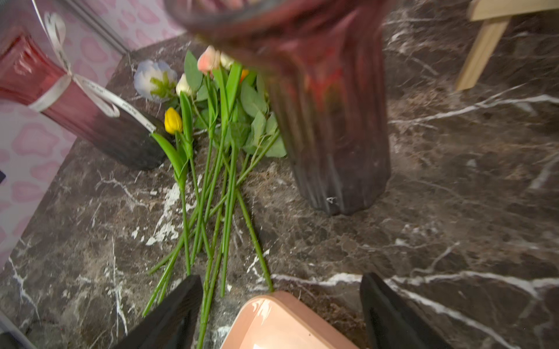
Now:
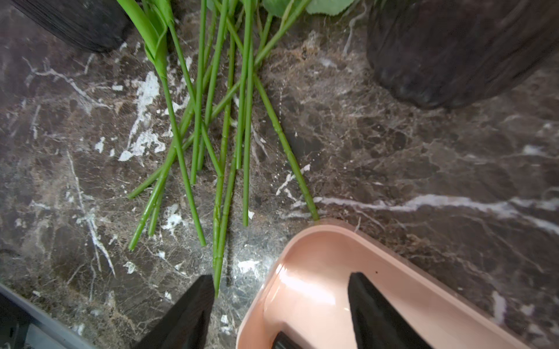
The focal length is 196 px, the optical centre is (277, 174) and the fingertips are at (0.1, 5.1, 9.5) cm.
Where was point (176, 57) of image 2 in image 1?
[192, 175]
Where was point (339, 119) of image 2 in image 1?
[287, 218]
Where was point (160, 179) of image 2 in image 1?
[171, 259]
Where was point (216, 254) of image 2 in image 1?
[202, 321]
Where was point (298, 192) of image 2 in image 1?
[261, 270]
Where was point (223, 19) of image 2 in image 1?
[220, 155]
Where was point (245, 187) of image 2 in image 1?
[226, 266]
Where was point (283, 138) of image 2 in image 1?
[252, 231]
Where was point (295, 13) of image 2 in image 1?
[260, 154]
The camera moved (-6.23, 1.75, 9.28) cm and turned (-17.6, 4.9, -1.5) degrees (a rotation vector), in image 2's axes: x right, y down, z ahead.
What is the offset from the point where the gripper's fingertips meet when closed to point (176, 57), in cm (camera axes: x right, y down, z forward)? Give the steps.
Same point in image 1: (192, 175)
Lens distortion: small, but non-square pixels can throw off triangulation
Depth ≈ 22.3 cm
Right of the camera ≈ -11.5 cm
Down from the camera ≈ -12.5 cm
Offset = (right, down, depth) − fingertips = (-11.5, -12.5, 22.3) − (0.1, 5.1, 9.5) = (-11.6, -17.6, 12.8) cm
Between the fingers? no
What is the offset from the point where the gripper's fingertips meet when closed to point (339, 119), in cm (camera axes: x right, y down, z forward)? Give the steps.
Same point in image 1: (287, 218)
Lens distortion: small
Without the rotation = (287, 218) rotated by (17.6, -4.9, 1.5) degrees = (270, 157)
Parallax in x = 270 − 339 = -69 px
Pixels from centre = 270 − 277 = -7 px
Depth = (focal length × move right − pixels from centre × move ahead) / parallax = (196 × (-6.23) − (-7) × 9.28) / (-69) = (-1221.08 − (-64.96)) / (-69) = -1156.12 / (-69) = 16.8 cm
Right of the camera ≈ 5.3 cm
Down from the camera ≈ -4.4 cm
Offset = (right, down, depth) − fingertips = (5.3, -4.4, 16.8) − (0.1, 5.1, 9.5) = (5.2, -9.5, 7.3) cm
Between the fingers? no
